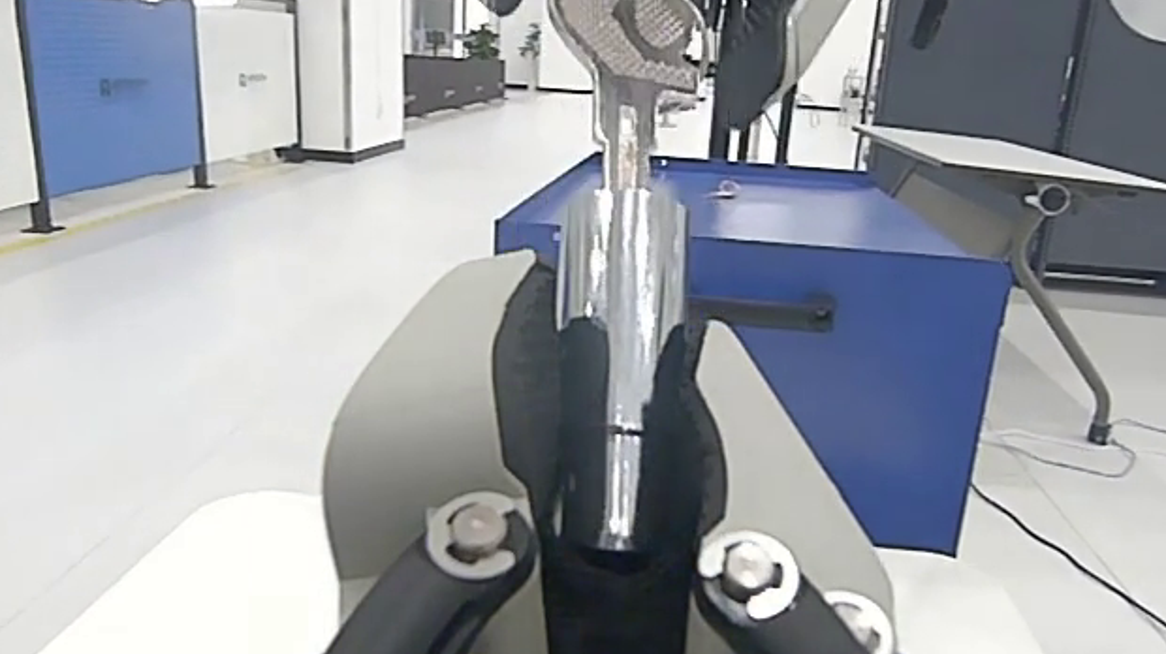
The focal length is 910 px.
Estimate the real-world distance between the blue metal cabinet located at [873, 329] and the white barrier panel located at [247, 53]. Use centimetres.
597.2
